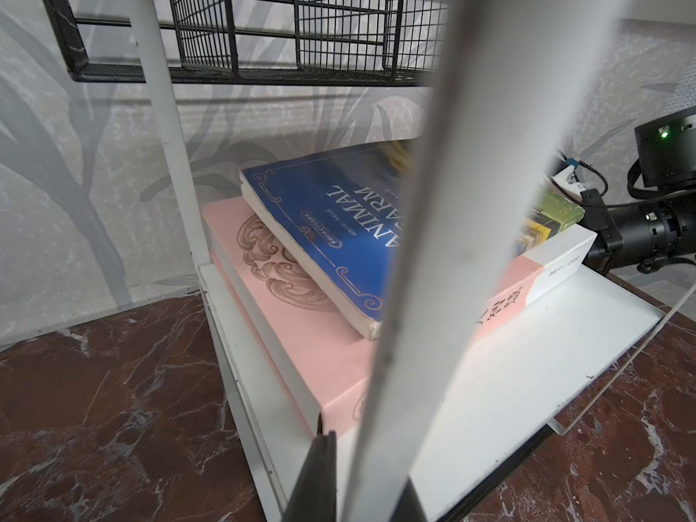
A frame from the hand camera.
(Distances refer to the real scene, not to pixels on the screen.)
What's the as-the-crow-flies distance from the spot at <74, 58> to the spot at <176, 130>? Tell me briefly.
Best guess: 5.0 cm.
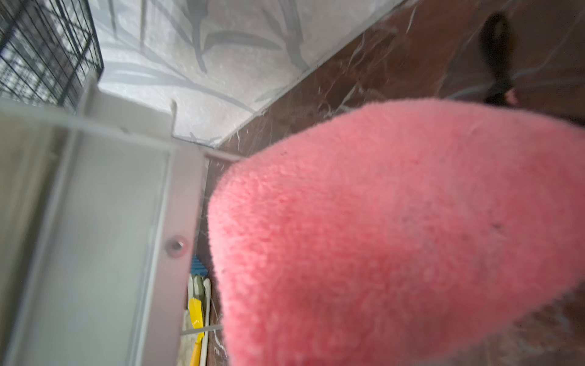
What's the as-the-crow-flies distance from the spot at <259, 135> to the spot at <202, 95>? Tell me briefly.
Best guess: 18.8 cm.
